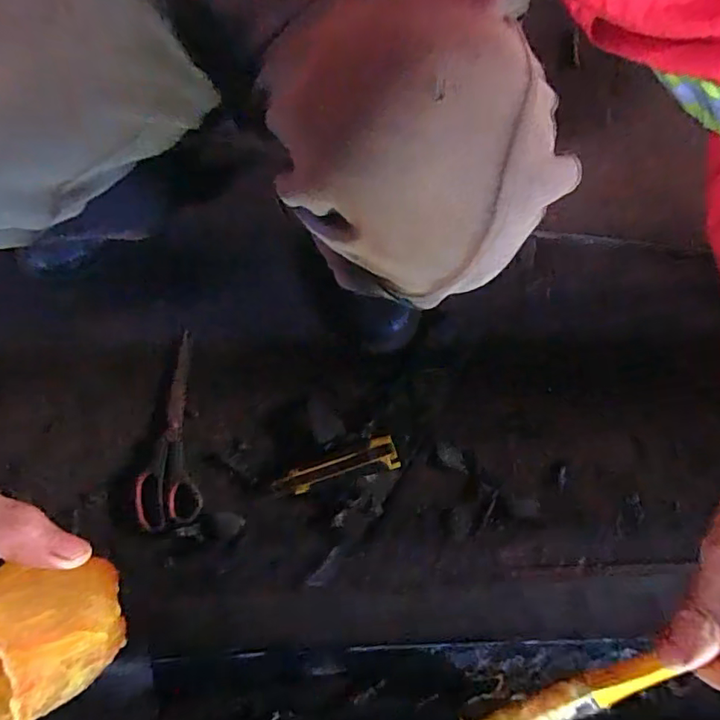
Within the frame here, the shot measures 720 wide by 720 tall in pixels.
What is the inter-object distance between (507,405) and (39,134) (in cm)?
51.1

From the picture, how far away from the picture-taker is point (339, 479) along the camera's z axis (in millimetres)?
597

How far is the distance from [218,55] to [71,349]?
36.8 centimetres

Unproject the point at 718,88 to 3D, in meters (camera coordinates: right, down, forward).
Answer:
(0.186, -0.141, 0.274)

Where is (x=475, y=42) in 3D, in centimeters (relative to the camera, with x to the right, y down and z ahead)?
(4.9, -13.4, 22.3)

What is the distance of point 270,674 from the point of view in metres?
0.539

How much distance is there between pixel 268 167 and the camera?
0.656 metres

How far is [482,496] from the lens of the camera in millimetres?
605

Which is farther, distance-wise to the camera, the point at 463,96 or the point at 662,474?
the point at 662,474

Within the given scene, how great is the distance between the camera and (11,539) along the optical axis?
20.6cm

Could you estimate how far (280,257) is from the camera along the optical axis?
0.651m

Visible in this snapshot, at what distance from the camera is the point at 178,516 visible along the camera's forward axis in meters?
0.594

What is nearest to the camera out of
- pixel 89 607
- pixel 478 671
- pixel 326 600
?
pixel 89 607

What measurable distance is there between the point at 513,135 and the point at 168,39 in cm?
30.7

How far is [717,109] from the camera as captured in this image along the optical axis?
0.297m

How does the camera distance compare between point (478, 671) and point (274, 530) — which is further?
point (274, 530)

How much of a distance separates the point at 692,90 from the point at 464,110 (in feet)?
0.612

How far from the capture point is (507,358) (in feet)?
2.050

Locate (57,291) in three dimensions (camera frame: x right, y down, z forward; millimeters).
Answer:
(-346, -79, 605)

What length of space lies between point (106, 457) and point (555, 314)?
54.8 centimetres

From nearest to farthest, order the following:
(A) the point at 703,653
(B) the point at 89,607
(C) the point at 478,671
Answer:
(B) the point at 89,607 < (A) the point at 703,653 < (C) the point at 478,671

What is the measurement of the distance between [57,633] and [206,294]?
1.657 ft

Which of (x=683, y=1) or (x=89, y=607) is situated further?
(x=683, y=1)
